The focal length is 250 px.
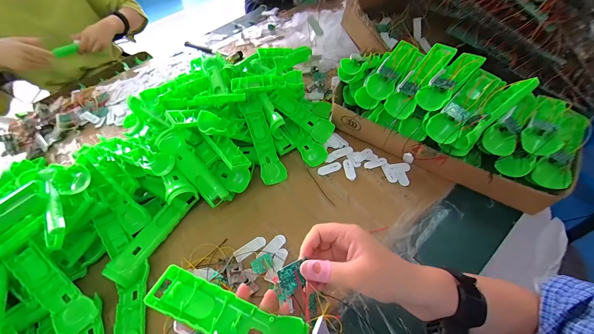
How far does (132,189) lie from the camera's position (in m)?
0.462

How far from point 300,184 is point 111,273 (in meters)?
0.347

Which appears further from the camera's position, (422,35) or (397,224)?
(422,35)

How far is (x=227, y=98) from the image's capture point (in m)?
0.535

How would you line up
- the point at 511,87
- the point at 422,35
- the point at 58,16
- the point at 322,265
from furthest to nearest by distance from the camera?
the point at 58,16
the point at 422,35
the point at 511,87
the point at 322,265

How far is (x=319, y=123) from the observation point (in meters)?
0.567

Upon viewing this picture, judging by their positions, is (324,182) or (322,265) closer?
(322,265)

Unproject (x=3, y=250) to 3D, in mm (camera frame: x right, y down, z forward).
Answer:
(-437, 124, 379)

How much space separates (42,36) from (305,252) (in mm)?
1188

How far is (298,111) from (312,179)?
0.158 m

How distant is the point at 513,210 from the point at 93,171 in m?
0.736

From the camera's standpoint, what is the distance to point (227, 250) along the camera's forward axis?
45.2cm

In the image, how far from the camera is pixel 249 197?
0.517 m

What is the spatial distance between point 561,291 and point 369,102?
370 mm

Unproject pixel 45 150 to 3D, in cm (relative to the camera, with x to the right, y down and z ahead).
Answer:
(-62.7, -4.2, 63.6)

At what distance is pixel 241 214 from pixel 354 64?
384 mm

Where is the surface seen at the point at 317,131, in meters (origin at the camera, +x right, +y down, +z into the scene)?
(0.045, -0.080, 0.574)

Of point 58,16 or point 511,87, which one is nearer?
point 511,87

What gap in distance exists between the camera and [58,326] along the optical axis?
1.195ft

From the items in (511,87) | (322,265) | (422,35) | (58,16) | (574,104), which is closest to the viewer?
(322,265)

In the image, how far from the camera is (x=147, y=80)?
75.9 cm

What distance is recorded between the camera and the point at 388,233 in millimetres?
441

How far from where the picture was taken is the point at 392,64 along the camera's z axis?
48.8cm
